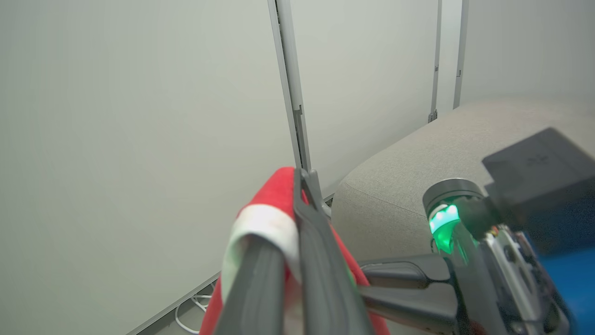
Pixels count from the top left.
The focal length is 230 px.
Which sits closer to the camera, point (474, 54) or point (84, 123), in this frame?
point (84, 123)

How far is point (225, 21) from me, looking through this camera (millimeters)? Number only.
571

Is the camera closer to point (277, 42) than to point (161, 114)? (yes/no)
no

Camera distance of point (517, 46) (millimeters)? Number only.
1036

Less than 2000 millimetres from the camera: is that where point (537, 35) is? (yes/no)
yes

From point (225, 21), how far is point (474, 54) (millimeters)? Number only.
1333

